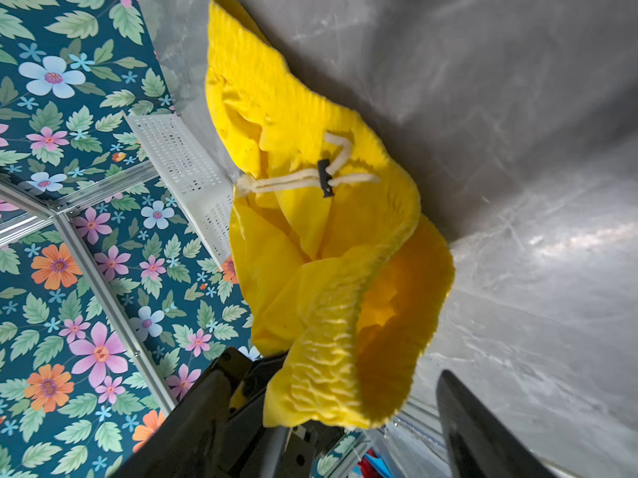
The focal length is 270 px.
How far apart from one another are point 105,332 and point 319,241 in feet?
2.727

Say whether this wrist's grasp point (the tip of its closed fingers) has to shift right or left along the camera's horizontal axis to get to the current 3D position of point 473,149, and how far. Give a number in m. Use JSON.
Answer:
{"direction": "right", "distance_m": 0.067}

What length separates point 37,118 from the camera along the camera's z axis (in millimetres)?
554

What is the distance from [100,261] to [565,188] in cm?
99.7

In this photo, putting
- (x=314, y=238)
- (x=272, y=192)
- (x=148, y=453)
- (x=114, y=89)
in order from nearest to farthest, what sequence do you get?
(x=148, y=453)
(x=314, y=238)
(x=272, y=192)
(x=114, y=89)

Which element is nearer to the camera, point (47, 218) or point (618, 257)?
point (618, 257)

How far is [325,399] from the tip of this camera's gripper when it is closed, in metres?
0.008

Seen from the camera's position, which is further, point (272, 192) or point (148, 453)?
point (272, 192)

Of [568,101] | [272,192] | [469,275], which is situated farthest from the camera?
[272,192]

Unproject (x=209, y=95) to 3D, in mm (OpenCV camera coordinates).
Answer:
(-99, -122, 242)

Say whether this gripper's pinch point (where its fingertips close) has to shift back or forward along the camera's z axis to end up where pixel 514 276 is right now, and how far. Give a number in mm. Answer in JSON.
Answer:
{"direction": "forward", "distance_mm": 38}

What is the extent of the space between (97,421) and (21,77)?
732 mm

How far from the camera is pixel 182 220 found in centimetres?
87.3

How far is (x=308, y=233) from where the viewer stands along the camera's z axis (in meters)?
0.210

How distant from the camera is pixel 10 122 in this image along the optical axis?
0.535 metres

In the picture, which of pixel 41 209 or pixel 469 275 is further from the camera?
pixel 41 209

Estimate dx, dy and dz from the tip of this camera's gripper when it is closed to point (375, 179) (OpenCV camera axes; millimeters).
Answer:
(30, -80, 56)

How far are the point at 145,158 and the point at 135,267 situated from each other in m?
0.312

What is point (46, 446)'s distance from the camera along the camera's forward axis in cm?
67.8

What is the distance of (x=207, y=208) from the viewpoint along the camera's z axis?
21.03 inches

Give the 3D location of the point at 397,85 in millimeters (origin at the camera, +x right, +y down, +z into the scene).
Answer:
(40, -72, 131)

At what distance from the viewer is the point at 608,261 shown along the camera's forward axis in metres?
0.096

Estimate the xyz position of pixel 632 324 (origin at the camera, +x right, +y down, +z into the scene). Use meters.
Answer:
(0.123, 0.031, 0.101)

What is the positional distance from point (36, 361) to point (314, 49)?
0.972 metres

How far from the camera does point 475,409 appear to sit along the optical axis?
0.242 ft

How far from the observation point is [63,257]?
0.768 metres

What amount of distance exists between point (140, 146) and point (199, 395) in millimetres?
893
